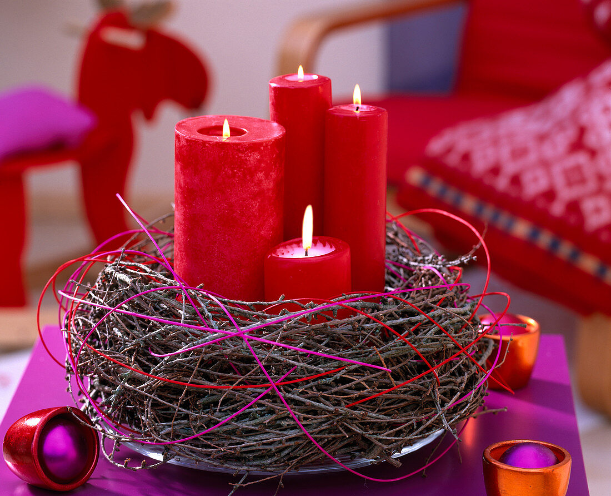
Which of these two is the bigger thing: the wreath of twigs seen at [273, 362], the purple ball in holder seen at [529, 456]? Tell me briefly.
Probably the wreath of twigs.
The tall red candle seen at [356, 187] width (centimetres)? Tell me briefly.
roughly 4.8 cm
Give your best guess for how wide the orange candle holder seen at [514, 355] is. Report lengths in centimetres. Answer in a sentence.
It's about 6.7 cm across.
